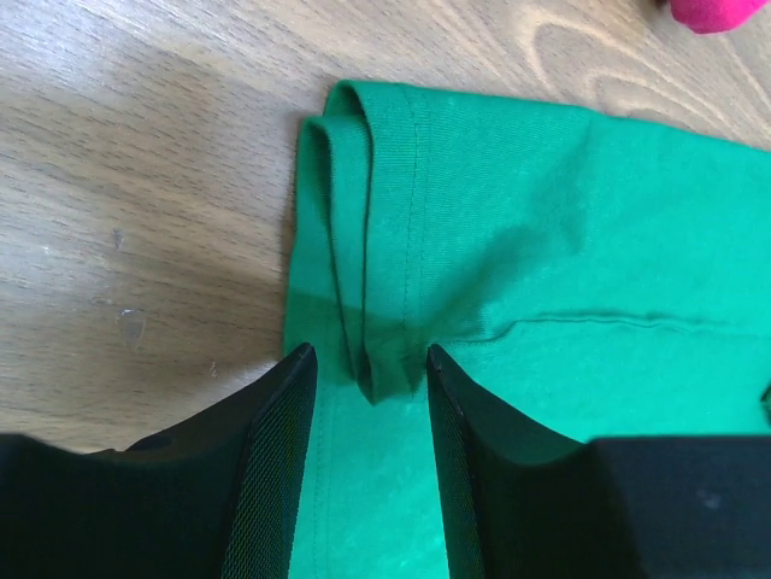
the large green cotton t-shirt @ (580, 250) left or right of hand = Right
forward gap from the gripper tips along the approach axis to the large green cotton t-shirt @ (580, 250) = 2 in
